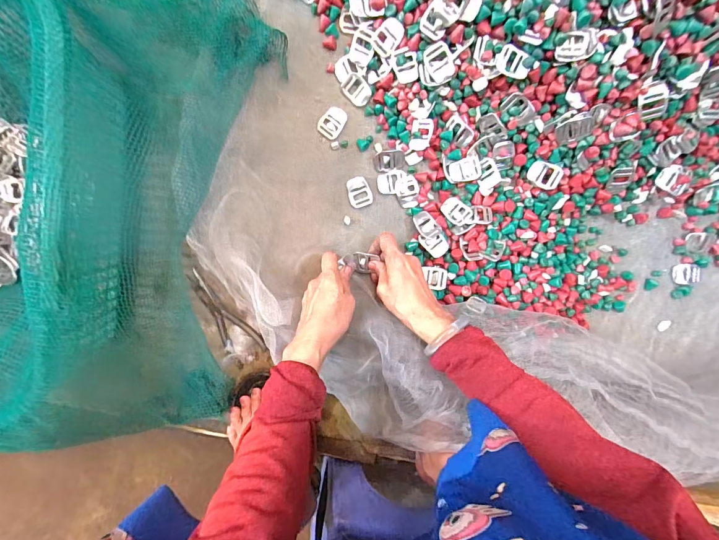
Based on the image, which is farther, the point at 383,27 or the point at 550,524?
the point at 383,27

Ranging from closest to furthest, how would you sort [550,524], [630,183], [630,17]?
[550,524] → [630,17] → [630,183]

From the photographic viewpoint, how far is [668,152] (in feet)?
1.391

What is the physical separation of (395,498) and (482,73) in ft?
2.375

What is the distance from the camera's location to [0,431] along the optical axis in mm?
336

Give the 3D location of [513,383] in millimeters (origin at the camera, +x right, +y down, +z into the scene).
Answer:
(147, 108, 329)

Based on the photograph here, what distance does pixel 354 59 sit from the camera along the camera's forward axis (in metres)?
0.434

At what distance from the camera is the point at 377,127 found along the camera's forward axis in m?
0.457

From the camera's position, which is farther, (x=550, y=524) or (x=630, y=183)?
(x=630, y=183)

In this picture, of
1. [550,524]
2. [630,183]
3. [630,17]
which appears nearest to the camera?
[550,524]

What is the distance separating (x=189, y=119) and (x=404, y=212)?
290 millimetres

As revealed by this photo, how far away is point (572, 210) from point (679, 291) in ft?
0.649

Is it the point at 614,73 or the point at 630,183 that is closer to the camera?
the point at 614,73

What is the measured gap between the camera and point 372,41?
419mm

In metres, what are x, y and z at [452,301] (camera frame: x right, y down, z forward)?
(0.125, 0.042, 0.462)

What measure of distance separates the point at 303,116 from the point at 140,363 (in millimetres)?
404

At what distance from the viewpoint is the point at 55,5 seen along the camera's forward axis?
356 mm

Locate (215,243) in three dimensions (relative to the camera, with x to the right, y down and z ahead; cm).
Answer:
(-18.0, -3.4, 43.2)

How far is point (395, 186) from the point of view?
462mm

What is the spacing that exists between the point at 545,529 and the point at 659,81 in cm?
45.3

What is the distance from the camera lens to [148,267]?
479mm

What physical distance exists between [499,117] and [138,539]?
22.64 inches

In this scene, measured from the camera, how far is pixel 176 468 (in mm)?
673
